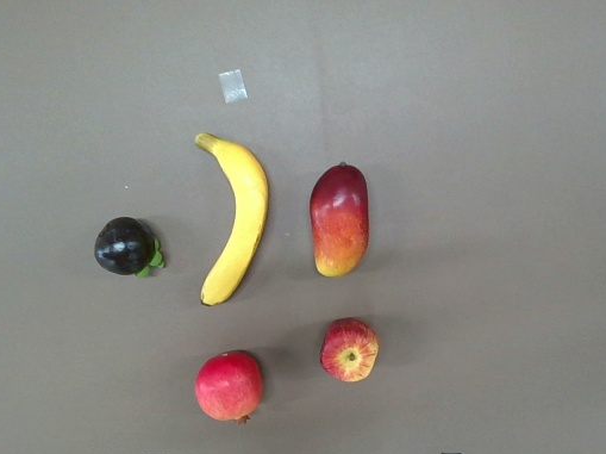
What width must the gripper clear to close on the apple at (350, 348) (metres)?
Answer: 0.062 metres
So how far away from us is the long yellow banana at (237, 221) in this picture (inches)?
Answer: 19.7 inches
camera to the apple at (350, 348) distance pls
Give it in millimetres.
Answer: 517 millimetres
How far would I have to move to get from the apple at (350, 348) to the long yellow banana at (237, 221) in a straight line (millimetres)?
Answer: 187 millimetres
